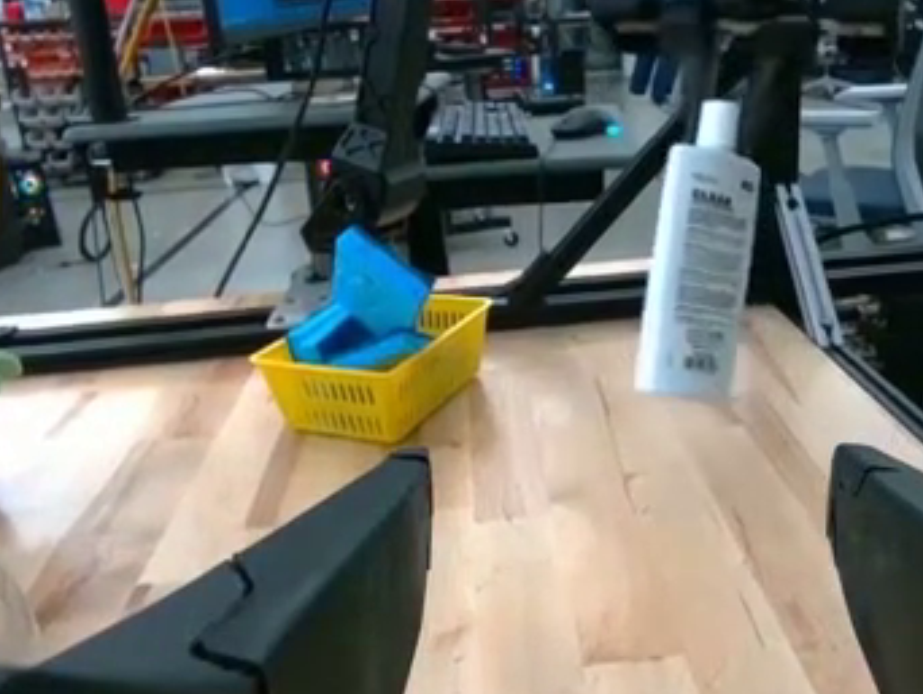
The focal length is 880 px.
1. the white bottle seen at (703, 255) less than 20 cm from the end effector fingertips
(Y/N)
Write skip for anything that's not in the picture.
N.
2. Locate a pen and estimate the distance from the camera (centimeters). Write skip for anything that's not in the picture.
skip
